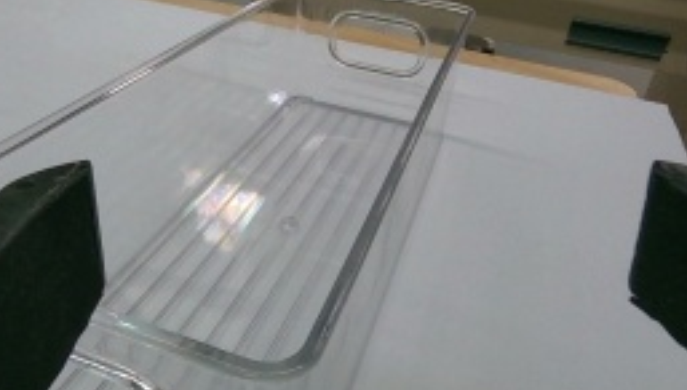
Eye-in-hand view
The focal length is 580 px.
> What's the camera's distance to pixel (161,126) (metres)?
It's 0.218m away.
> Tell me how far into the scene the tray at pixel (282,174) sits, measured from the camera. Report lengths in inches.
11.0in from the camera.
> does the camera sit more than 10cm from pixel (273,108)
Yes
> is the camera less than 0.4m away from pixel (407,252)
Yes
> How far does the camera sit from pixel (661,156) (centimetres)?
Depth: 34.2cm.
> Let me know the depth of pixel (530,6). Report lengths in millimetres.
Roughly 1379mm from the viewpoint.
